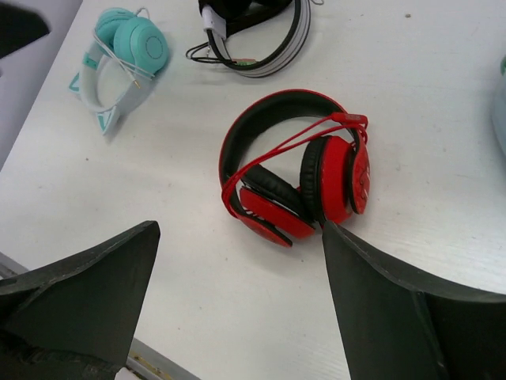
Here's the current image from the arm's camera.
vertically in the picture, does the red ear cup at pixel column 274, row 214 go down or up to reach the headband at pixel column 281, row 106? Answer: up
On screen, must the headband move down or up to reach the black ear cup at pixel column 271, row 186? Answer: down
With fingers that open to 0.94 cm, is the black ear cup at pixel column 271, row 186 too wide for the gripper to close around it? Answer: yep
